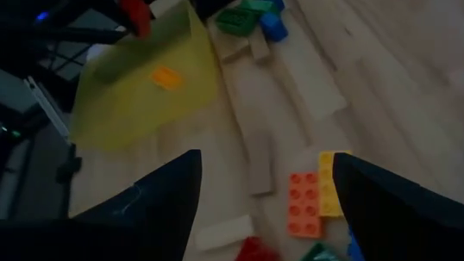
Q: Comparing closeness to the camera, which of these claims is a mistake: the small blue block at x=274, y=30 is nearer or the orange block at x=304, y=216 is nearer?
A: The small blue block is nearer
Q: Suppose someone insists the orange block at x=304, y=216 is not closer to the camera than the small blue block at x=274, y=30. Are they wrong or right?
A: Wrong
